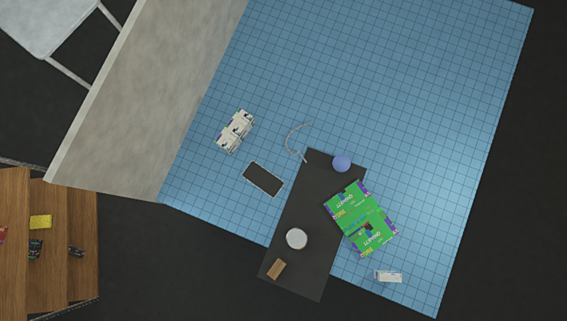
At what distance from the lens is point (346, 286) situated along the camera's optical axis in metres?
1.977

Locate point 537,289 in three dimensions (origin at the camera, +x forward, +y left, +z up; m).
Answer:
(1.947, -1.367, -0.697)

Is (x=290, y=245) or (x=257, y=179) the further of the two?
(x=257, y=179)

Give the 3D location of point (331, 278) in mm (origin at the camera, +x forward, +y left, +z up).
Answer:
(1987, -263, -649)

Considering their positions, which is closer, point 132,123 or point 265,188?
point 132,123

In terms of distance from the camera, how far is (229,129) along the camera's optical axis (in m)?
1.323

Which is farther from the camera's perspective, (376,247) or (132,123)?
(376,247)

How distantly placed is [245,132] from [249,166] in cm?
12.8

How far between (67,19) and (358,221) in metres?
1.712

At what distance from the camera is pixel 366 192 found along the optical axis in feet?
4.399

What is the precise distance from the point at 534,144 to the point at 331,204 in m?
1.503

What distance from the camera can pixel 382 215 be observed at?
52.12 inches

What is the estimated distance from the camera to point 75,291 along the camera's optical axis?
1.997m

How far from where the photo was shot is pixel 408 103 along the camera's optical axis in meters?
1.415

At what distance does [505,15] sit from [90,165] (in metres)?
1.615

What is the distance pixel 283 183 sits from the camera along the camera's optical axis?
4.470 ft

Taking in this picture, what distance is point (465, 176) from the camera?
135.7 centimetres
